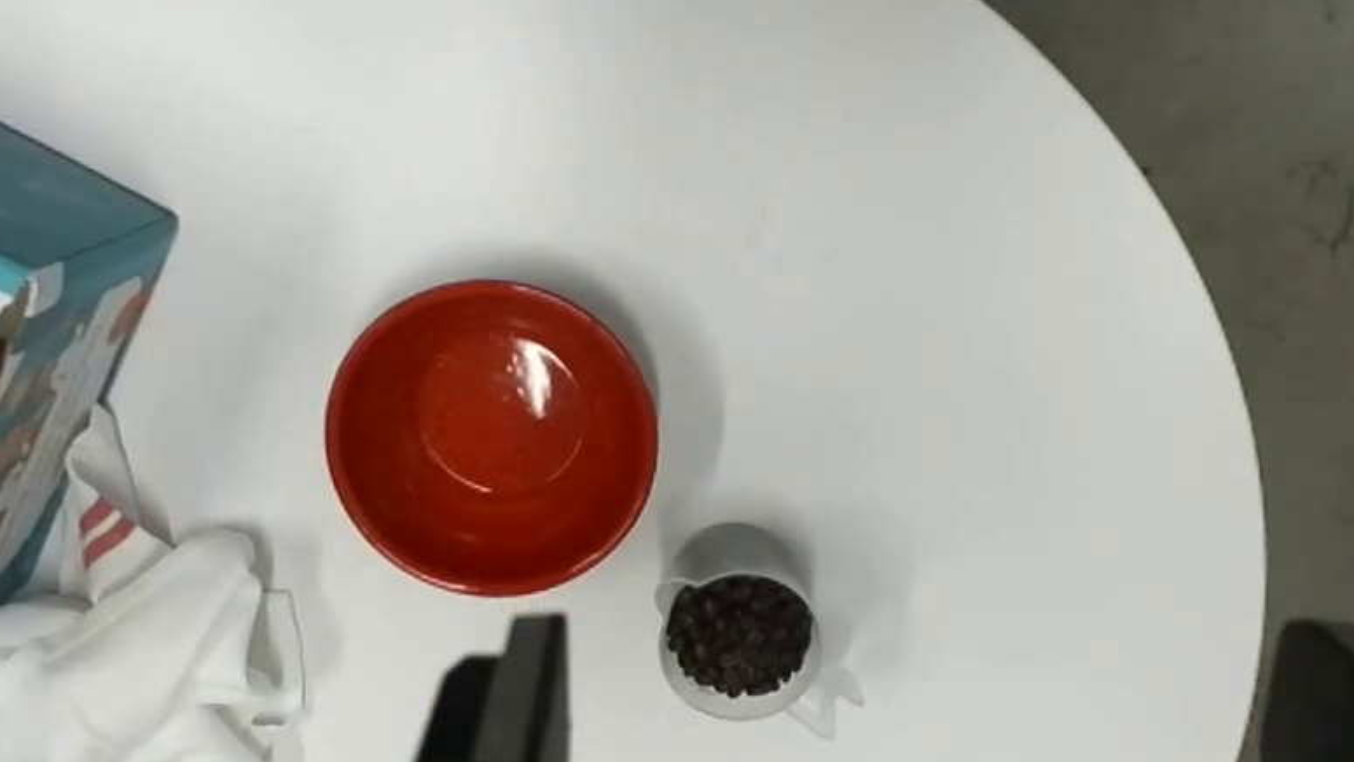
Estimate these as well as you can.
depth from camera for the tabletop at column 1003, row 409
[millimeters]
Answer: approximately 685 mm
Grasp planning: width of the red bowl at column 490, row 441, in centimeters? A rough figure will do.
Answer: approximately 16 cm
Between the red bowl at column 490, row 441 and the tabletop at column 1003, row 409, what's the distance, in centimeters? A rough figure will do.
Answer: approximately 27 cm
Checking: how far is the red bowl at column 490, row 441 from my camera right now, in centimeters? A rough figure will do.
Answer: approximately 68 cm
